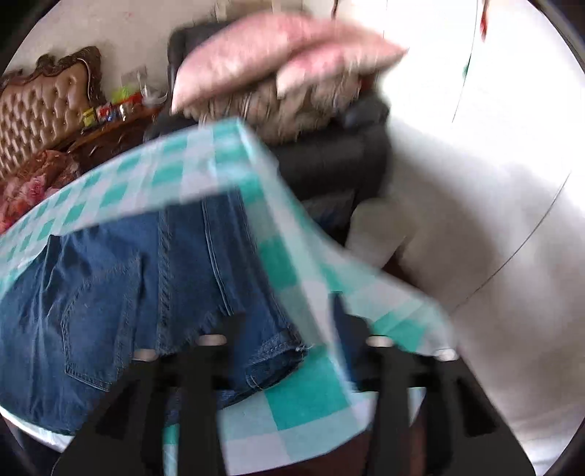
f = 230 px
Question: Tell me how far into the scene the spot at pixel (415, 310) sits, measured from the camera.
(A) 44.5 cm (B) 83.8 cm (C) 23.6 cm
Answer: (C)

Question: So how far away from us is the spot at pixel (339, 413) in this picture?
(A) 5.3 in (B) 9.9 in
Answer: (A)

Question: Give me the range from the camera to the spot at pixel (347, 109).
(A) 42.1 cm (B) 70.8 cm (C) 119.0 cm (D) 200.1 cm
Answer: (B)

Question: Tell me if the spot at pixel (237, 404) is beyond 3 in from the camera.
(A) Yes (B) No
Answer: (A)

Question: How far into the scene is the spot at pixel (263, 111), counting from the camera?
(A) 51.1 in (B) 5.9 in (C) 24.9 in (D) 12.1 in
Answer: (C)

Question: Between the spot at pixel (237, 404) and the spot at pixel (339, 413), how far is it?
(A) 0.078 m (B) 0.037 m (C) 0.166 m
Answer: (A)

